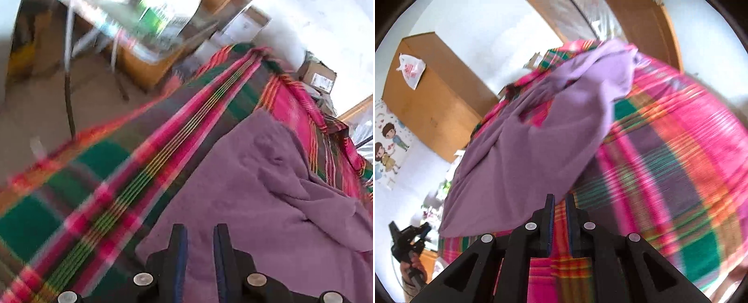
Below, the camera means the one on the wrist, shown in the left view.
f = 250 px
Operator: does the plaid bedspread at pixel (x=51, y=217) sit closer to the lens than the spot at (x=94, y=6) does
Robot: Yes.
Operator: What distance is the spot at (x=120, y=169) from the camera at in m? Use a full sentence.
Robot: Relative to the camera, the spot at (x=120, y=169) sits at a depth of 0.178 metres.
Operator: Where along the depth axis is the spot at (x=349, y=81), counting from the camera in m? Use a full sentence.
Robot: The camera is separated from the spot at (x=349, y=81) by 1.306 metres.
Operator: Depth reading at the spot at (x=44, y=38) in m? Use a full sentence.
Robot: Relative to the camera, the spot at (x=44, y=38) sits at a depth of 1.052 metres.
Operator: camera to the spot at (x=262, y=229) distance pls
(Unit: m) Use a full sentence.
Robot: The spot at (x=262, y=229) lies at roughly 0.219 metres from the camera.
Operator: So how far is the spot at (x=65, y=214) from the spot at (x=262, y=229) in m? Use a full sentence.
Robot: Measured point to point, the spot at (x=65, y=214) and the spot at (x=262, y=229) are 0.172 metres apart.
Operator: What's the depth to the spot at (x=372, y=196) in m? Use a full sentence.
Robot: The depth of the spot at (x=372, y=196) is 0.664 metres.
